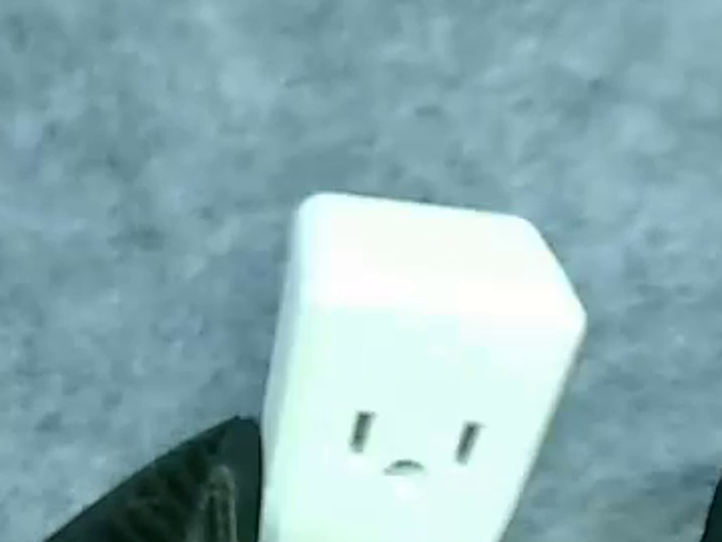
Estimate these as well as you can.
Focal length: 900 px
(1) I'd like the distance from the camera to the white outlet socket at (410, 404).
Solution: 4.1 in
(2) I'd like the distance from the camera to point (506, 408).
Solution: 4.1 in
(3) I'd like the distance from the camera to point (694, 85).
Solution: 4.2 in
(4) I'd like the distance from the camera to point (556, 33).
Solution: 4.2 in
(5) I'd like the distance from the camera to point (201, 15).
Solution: 4.1 in
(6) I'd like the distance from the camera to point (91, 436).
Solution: 4.9 in
